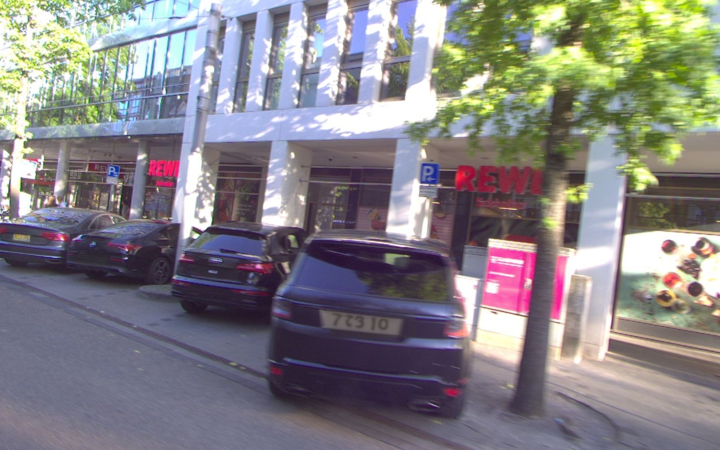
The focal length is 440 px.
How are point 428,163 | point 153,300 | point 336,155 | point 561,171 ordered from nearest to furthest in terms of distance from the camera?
1. point 561,171
2. point 153,300
3. point 428,163
4. point 336,155

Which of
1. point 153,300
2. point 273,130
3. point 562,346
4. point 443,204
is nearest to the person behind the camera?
point 562,346

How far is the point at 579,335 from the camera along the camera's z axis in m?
6.91

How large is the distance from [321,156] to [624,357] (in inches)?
378

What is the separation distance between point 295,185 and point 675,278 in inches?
379

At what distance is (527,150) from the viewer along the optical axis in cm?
582

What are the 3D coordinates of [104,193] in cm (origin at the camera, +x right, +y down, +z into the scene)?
(-1361, -160, 2435)

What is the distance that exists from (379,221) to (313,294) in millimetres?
10876

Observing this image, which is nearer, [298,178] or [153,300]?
[153,300]

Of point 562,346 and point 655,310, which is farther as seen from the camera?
point 655,310

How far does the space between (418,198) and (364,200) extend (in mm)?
5603

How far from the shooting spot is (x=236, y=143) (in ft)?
43.3

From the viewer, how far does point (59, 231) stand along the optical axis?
10.3 meters

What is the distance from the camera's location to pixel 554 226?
15.1 ft

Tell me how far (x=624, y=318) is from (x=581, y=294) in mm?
4364

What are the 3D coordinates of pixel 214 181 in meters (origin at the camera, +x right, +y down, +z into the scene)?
(-4.84, -1.38, 14.98)

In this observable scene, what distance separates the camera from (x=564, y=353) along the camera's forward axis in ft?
23.0

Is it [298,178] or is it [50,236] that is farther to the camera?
[298,178]

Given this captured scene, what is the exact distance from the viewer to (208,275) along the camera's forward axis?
7.04 meters

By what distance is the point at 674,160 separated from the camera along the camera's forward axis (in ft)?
13.1

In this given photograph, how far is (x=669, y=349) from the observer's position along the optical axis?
30.3 ft

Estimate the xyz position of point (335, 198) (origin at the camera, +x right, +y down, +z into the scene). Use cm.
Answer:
(-108, -116, 2006)

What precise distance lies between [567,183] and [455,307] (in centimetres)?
213
